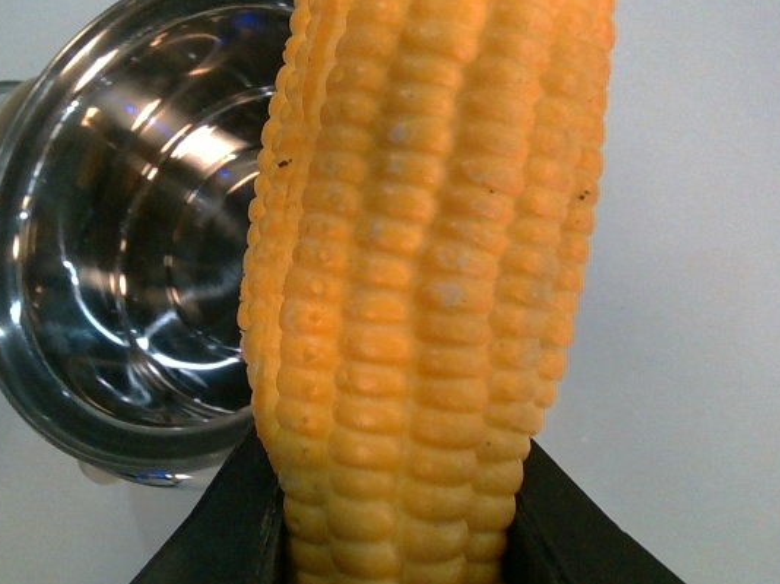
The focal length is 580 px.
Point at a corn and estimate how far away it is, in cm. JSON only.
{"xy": [427, 186], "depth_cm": 6.7}
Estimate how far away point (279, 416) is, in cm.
7.0
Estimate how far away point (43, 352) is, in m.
0.29
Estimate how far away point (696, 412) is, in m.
0.28
